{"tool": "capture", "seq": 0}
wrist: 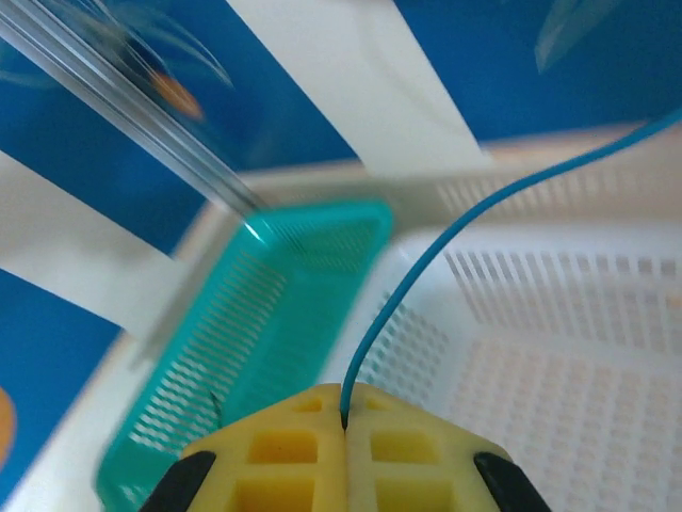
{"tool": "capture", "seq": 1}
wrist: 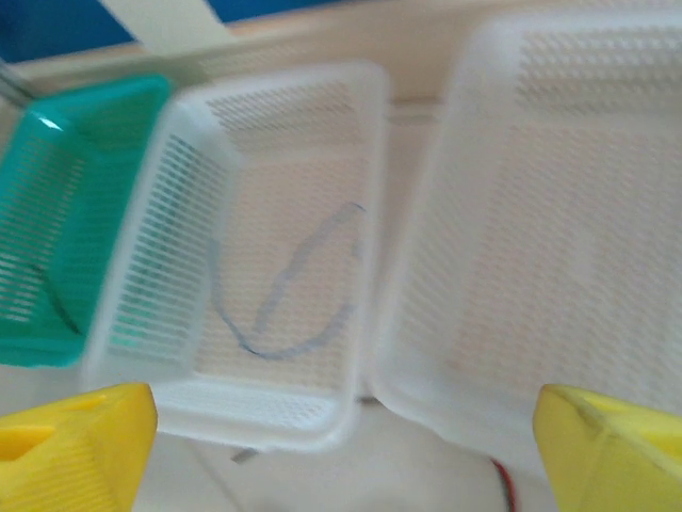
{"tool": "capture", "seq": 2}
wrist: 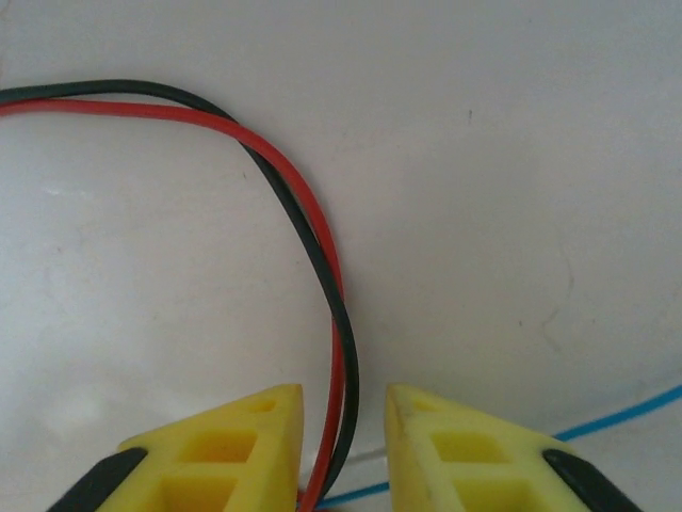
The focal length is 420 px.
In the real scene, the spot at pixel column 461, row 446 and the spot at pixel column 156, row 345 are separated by 8.4 cm, point to point.
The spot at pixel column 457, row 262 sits 9.0 cm from the camera.
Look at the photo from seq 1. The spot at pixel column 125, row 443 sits 8.4 cm from the camera.
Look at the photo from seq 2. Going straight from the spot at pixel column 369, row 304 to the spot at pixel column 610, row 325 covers 5.0 cm.
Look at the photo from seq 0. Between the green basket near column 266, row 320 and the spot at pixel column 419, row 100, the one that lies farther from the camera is the green basket near column 266, row 320.
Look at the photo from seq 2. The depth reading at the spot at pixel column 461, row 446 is 7.3 cm.
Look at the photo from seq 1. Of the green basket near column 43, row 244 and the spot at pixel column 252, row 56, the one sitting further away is the green basket near column 43, row 244.
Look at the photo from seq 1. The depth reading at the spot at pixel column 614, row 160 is 38.3 cm.
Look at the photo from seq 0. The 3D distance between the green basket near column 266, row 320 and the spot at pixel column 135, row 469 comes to 21.8 cm.
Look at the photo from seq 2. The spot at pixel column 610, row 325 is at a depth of 8.4 cm.
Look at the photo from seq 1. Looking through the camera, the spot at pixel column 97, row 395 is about 8.5 cm away.
